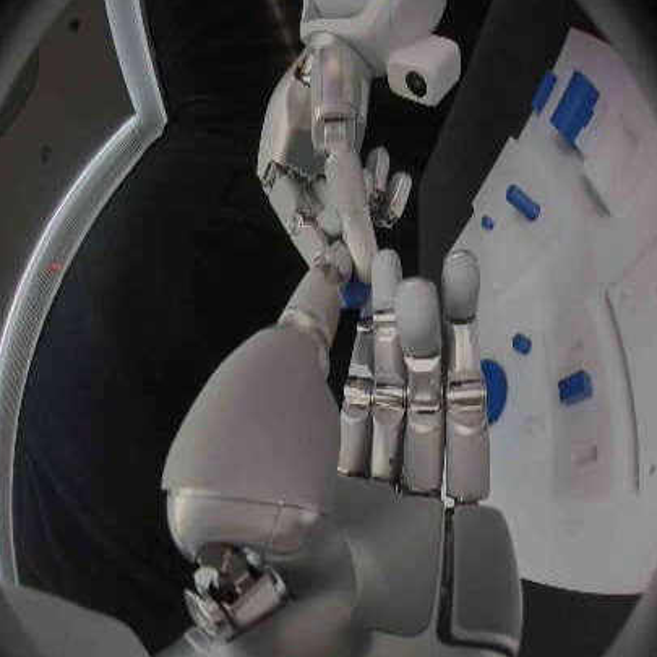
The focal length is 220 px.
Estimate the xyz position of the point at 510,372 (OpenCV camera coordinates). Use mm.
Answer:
(191, 33, 180)

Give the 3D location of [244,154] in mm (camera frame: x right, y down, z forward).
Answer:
(-504, -850, 1125)

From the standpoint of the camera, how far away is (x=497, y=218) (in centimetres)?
23.0

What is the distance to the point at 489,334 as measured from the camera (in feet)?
0.752

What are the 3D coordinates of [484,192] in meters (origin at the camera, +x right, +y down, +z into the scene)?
(0.233, -0.168, 0.259)

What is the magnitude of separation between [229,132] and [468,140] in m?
1.523

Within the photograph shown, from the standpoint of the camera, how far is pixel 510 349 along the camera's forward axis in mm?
187

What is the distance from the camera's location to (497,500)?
147 mm

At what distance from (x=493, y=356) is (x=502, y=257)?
100mm

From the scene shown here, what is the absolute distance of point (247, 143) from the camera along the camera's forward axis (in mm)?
1168

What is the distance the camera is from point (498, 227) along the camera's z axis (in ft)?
0.741

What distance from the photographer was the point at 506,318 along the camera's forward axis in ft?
0.658

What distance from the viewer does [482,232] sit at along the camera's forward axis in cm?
26.6

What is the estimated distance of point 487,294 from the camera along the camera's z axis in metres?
0.245
